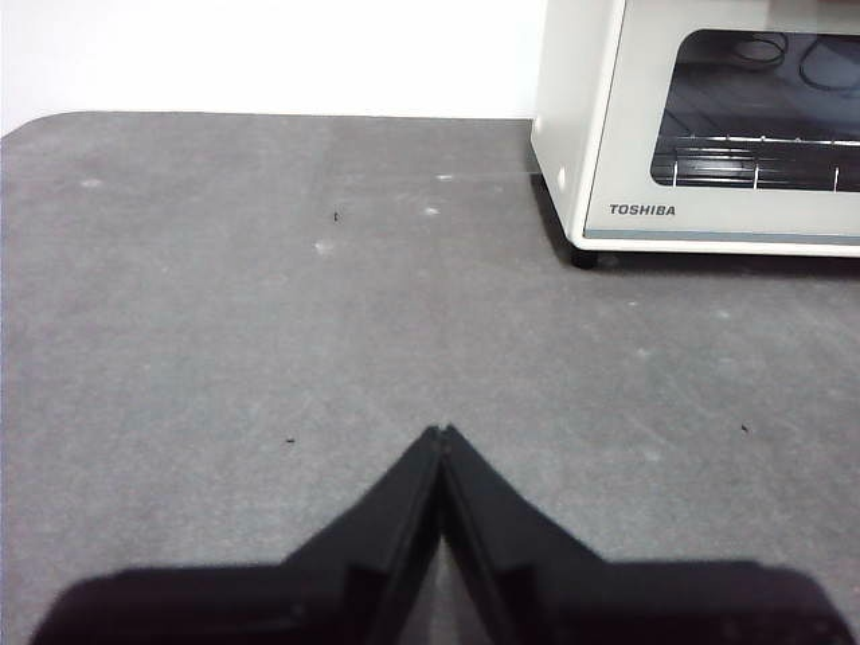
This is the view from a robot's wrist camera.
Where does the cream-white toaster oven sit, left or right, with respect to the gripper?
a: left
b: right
b: right
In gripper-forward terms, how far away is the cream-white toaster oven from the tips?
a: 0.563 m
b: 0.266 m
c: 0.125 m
b: 0.266 m
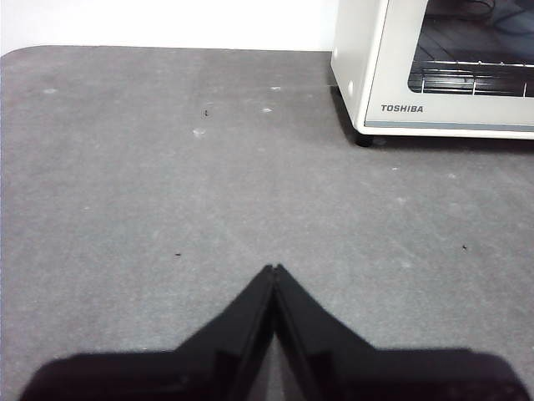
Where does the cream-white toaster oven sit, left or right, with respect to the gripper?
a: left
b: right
b: right
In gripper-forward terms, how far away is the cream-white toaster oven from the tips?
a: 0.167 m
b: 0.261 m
b: 0.261 m
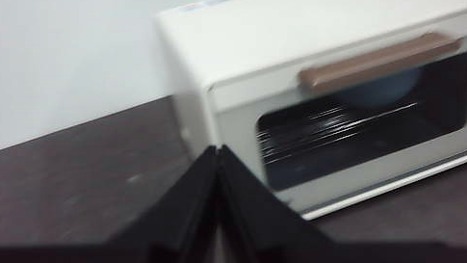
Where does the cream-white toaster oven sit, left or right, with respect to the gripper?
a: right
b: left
a: right
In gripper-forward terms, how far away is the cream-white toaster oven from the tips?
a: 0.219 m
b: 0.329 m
a: 0.219 m
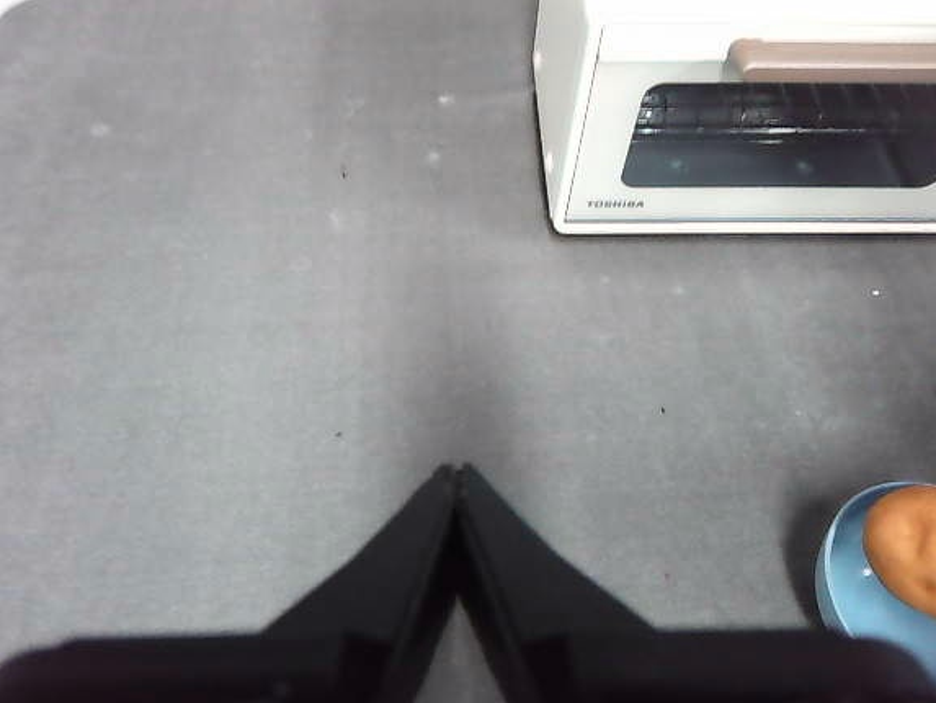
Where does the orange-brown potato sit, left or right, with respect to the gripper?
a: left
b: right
b: right
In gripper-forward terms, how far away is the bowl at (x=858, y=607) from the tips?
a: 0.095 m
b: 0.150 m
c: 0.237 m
c: 0.237 m
